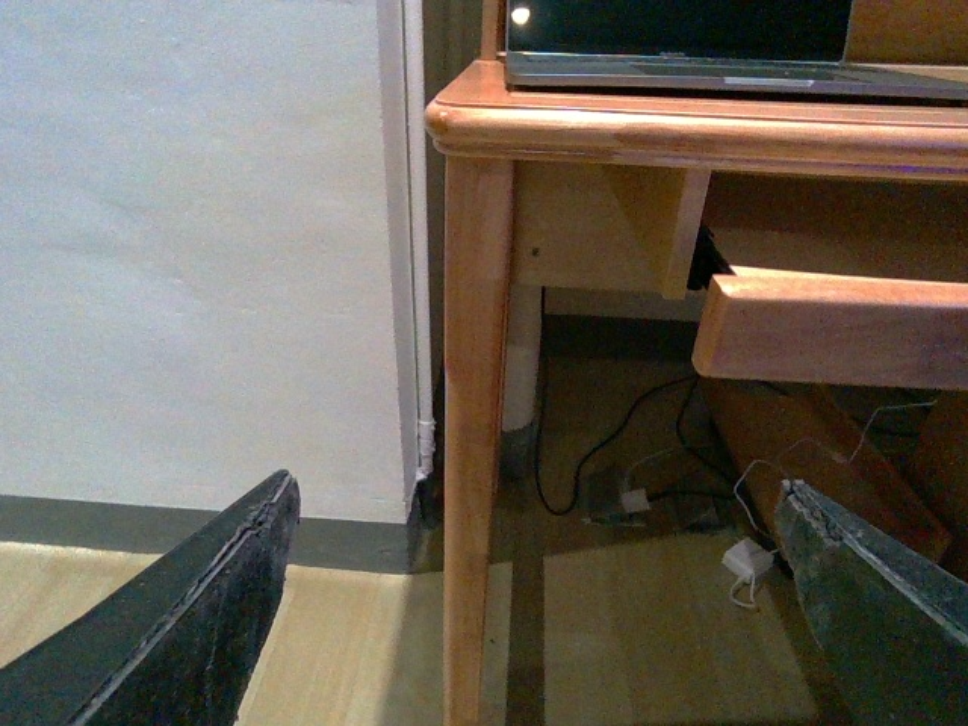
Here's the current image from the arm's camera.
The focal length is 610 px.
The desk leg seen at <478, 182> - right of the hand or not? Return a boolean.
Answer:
False
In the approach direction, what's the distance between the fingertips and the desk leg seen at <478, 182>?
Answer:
Approximately 27.3 centimetres
